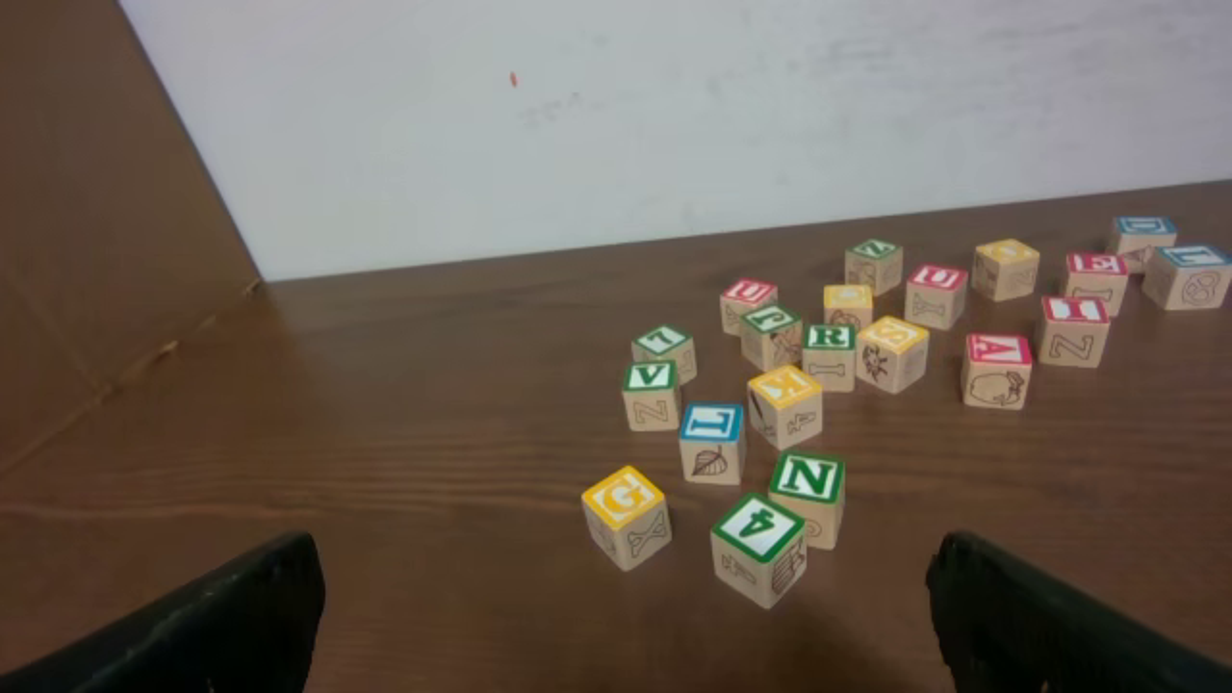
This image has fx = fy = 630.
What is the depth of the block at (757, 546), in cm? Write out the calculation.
Physical size: about 4.2 cm
Edge pixels: (718, 520), (799, 575)
Size in pixels = sqrt((799 - 718)^2 + (575 - 520)^2) = 98 px
Depth = focal length * physical size / size in pixels = 630 * 4.2 / 98 = 27.0 cm
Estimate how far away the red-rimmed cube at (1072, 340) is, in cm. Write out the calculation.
Physical size: about 3.8 cm
Edge pixels: (1071, 364), (1075, 299)
Size in pixels = sqrt((1075 - 1071)^2 + (364 - 299)^2) = 65 px
Depth = focal length * physical size / size in pixels = 630 * 3.8 / 65 = 36.8 cm
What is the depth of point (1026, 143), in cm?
53.4
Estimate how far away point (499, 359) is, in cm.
47.8
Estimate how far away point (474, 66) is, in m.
0.556
